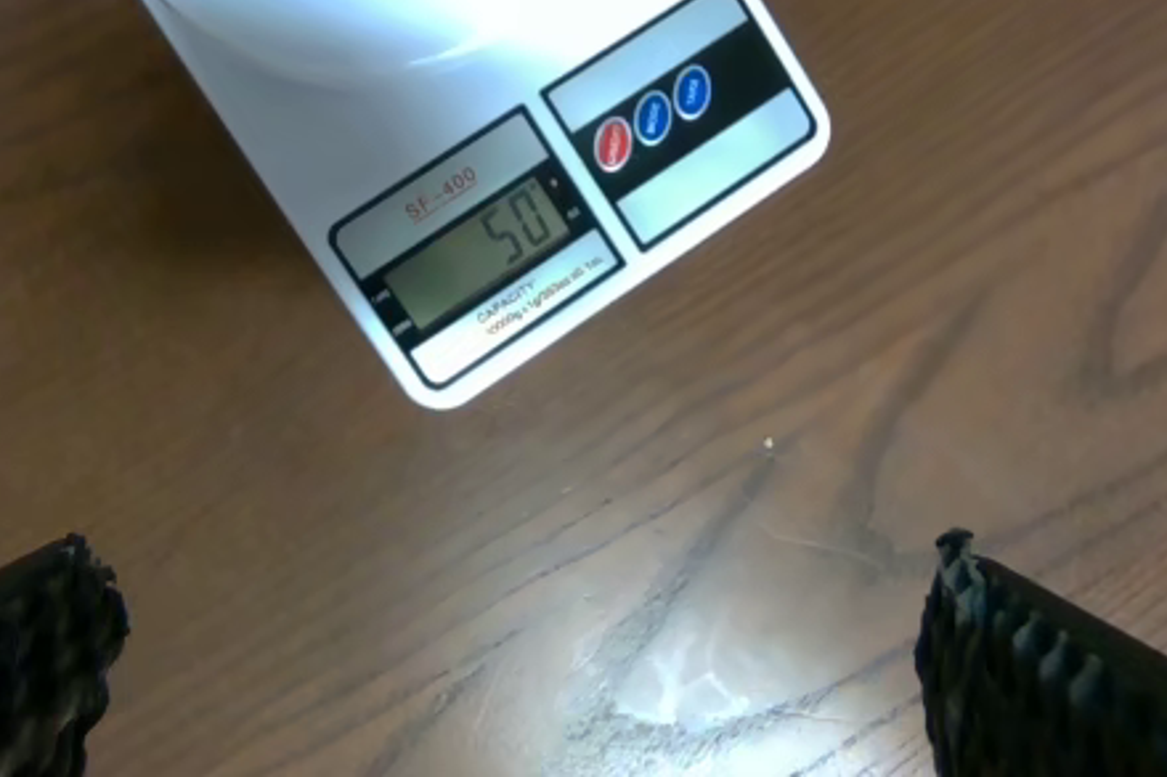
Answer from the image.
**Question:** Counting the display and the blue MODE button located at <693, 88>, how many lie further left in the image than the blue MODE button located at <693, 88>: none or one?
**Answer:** one

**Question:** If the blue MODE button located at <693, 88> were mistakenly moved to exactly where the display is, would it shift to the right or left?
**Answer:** left

